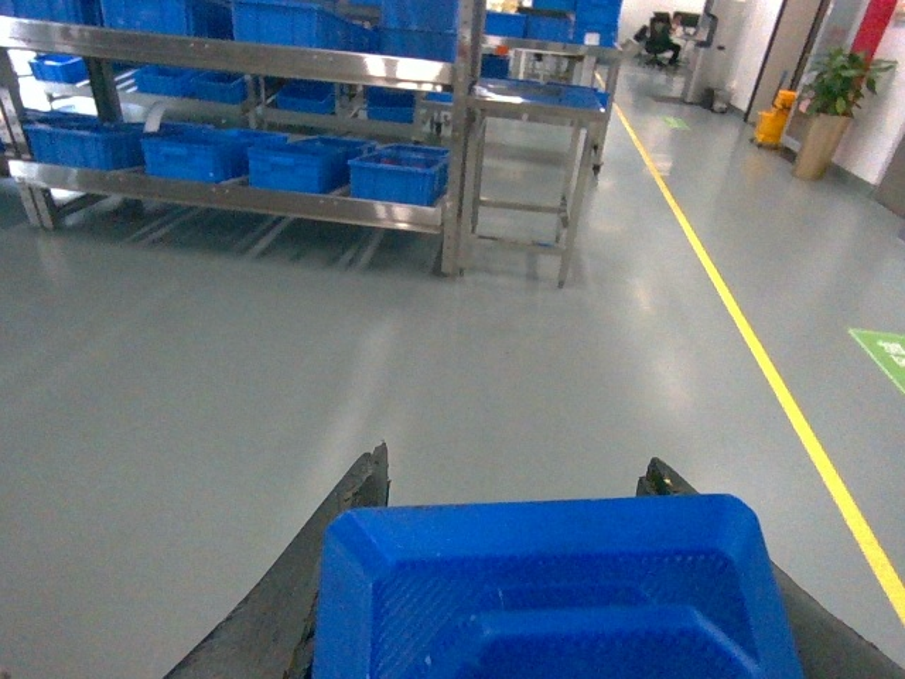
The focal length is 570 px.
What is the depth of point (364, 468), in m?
0.095
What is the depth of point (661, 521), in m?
0.064
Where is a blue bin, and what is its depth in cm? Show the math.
Position in the image: (645, 587)
Edge pixels: (321, 587), (777, 587)
Span in pixels = 777 − 321 = 456 px
Real span ≈ 5.1 cm
Depth = focal length × real span ÷ span in pixels = 570 × 5.1 ÷ 456 = 6.4 cm
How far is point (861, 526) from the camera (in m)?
1.530
